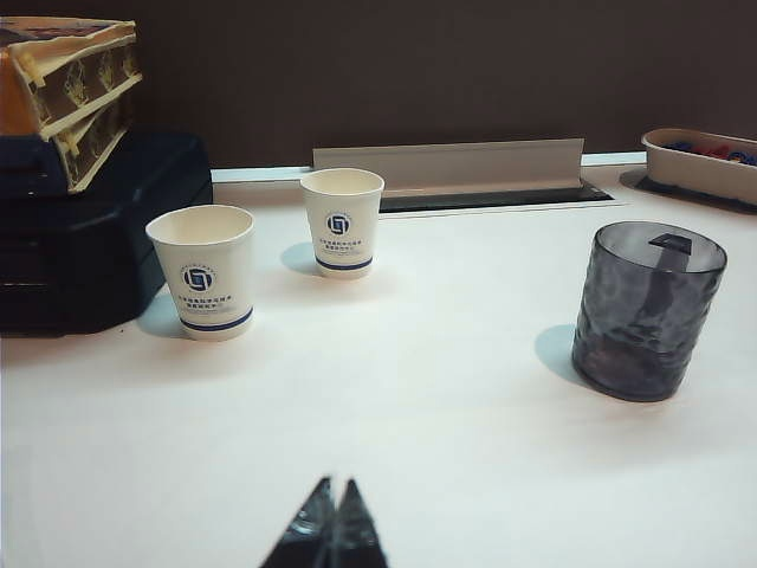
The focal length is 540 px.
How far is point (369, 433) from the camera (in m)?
0.33
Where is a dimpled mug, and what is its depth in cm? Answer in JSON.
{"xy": [647, 311], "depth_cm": 32.6}
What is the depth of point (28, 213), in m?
0.39
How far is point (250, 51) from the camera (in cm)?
64.3
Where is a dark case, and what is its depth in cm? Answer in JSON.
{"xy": [83, 225], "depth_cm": 38.4}
